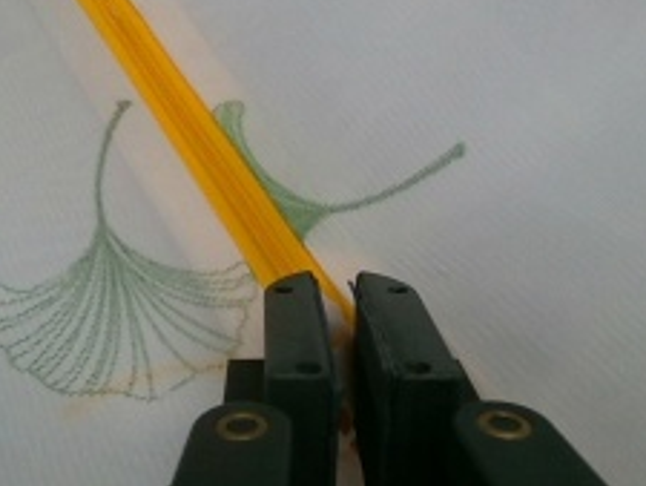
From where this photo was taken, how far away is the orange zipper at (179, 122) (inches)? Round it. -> 6
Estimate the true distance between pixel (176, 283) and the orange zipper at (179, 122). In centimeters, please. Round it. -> 4
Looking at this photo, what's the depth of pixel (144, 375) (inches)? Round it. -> 5
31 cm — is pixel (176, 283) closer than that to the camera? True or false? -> True
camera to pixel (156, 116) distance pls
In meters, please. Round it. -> 0.14
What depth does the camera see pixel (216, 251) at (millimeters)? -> 126
